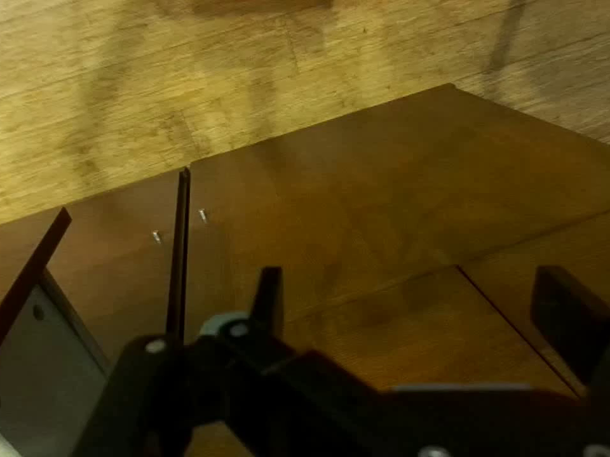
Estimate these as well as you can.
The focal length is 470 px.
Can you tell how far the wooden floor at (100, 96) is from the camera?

About 108.4 cm.

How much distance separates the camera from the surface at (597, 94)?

About 134.2 cm.

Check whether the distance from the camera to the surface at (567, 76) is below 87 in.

Yep.

